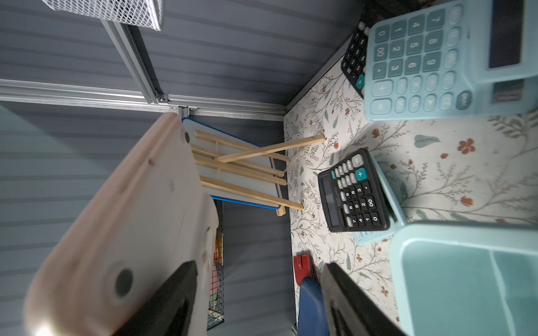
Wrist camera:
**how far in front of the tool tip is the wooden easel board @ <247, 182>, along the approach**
It's 37 centimeters.

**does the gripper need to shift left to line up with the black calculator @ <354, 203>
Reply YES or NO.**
NO

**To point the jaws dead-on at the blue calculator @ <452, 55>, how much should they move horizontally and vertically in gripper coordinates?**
To center the blue calculator @ <452, 55> on the tool axis, the gripper moves 21 centimeters right and 10 centimeters up.

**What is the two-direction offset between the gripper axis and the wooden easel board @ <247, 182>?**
The in-plane displacement from the gripper axis to the wooden easel board @ <247, 182> amounts to 4 centimeters left and 18 centimeters down.

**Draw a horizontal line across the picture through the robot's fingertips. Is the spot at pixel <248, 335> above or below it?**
The spot at pixel <248, 335> appears below the robot's fingertips in the picture.

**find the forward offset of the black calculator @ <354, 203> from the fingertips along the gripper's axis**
20 centimeters in the pointing direction.

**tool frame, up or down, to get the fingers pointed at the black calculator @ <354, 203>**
In the tool frame, pointing straight at the black calculator @ <354, 203> requires the gripper to move down.

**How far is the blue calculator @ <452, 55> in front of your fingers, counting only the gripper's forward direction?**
Roughly 17 centimeters.

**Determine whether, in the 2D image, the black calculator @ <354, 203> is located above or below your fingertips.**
In the 2D image, the black calculator @ <354, 203> is above the fingertips.

